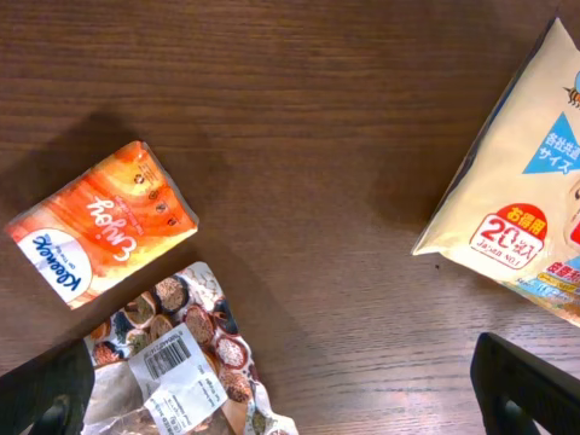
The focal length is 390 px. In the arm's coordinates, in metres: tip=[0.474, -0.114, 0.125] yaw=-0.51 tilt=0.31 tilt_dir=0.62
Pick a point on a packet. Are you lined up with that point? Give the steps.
Packet: pixel (551, 219)
Spot straight below the gripper: (252, 237)
Error right in the image: about 0.162 m
Error up in the image: about 0.014 m
Image right, in the arm's axes = (cos(yaw), sin(yaw)) = (cos(-0.51), sin(-0.51)) = (0.873, -0.488)
Image up, in the arm's axes = (-sin(yaw), cos(yaw)) = (0.488, 0.873)
Move = error right * image right + error up * image up = 0.162 * (0.873, -0.488) + 0.014 * (0.488, 0.873) = (0.148, -0.067) m
Target = tip + move = (0.474, -0.114) + (0.148, -0.067) = (0.622, -0.181) m
Distance to move = sqrt(0.148^2 + (-0.067)^2) = 0.162 m
Lined up (within 0.02 m)? 0.162 >= 0.02, so no
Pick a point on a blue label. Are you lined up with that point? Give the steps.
Blue label: pixel (558, 157)
Spot straight below the gripper: (252, 237)
Error right in the image: about 0.161 m
Error up in the image: about 0.046 m
Image right, in the arm's axes = (cos(yaw), sin(yaw)) = (cos(-0.51), sin(-0.51)) = (0.873, -0.488)
Image up, in the arm's axes = (-sin(yaw), cos(yaw)) = (0.488, 0.873)
Move = error right * image right + error up * image up = 0.161 * (0.873, -0.488) + 0.046 * (0.488, 0.873) = (0.163, -0.038) m
Target = tip + move = (0.474, -0.114) + (0.163, -0.038) = (0.637, -0.152) m
Distance to move = sqrt(0.163^2 + (-0.038)^2) = 0.167 m
Lined up (within 0.02 m)? 0.167 >= 0.02, so no
